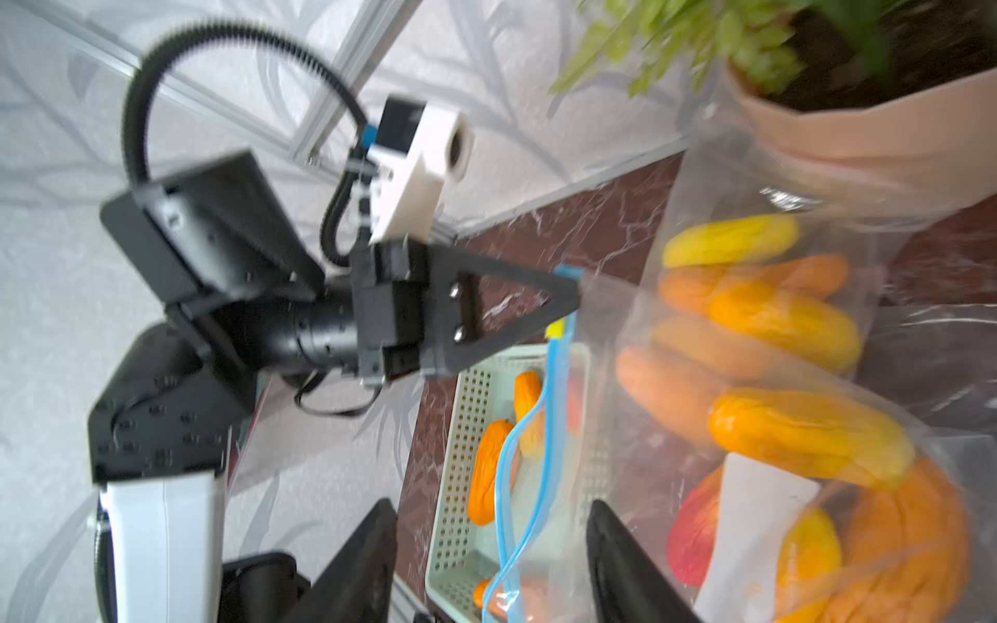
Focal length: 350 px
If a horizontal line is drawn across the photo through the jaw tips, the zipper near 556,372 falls above it.
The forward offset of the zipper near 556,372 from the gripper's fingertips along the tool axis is 0.089m.
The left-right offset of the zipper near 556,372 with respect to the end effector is 0.035m right.
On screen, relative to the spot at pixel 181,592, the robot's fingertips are higher.
